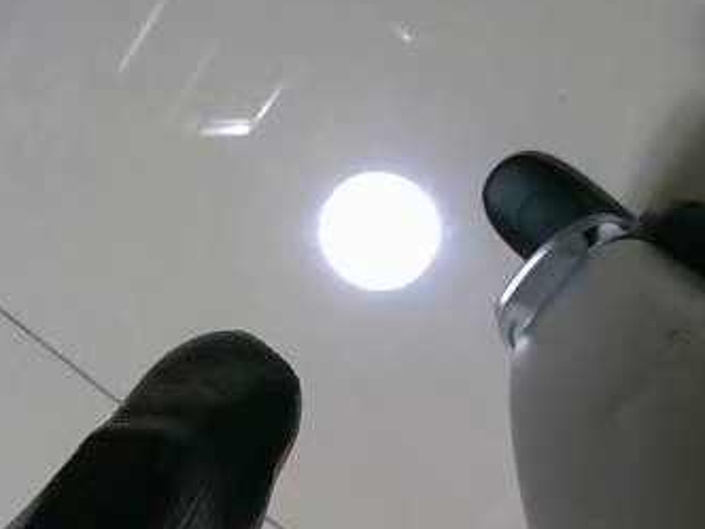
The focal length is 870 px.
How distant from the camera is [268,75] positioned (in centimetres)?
62.6

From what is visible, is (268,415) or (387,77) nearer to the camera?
(268,415)

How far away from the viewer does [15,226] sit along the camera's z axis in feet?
2.281

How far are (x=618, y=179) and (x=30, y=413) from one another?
19.60 inches

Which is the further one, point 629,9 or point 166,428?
point 629,9

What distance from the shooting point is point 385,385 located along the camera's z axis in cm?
64.9

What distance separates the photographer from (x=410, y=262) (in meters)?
0.627

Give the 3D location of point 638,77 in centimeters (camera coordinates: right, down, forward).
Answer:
(19.0, -12.5, 56.4)

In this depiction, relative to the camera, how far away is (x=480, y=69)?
0.588m

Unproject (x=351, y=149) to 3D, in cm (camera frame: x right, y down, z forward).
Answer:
(0.1, -8.0, 62.2)

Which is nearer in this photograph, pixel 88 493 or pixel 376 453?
pixel 88 493

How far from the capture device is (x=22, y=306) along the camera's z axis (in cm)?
70.9

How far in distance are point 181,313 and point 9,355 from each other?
0.501ft

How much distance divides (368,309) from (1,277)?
0.949 ft

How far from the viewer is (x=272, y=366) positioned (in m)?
0.100

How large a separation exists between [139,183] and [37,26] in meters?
0.126

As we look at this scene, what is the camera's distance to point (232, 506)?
0.083 m

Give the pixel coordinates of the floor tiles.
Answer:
(66, 94)
